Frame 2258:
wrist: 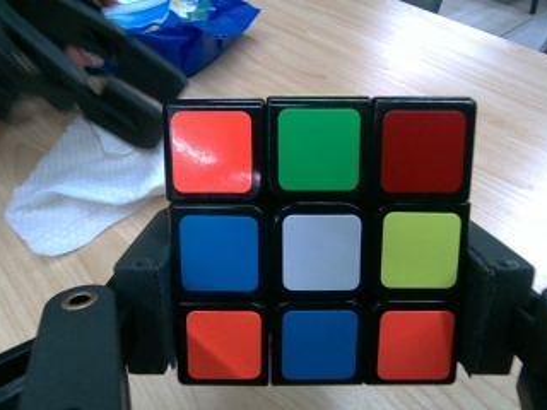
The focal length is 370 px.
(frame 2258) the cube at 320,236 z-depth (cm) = 7.3
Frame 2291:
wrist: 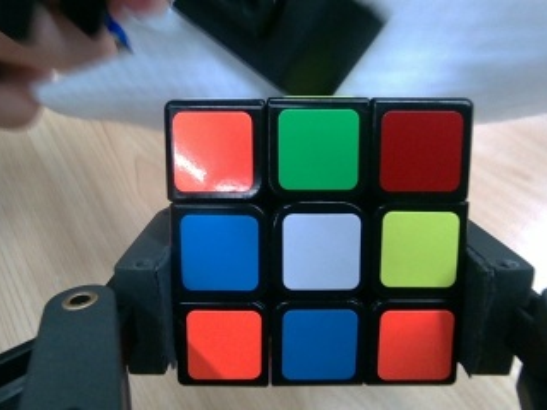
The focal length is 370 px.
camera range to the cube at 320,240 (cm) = 7.5
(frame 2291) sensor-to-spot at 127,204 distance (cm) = 20.3
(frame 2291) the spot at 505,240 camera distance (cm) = 22.5
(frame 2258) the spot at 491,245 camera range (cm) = 7.9
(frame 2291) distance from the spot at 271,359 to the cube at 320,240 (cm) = 2.8
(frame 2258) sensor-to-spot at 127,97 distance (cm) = 17.4
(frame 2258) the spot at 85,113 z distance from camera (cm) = 17.0
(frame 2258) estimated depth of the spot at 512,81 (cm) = 34.5
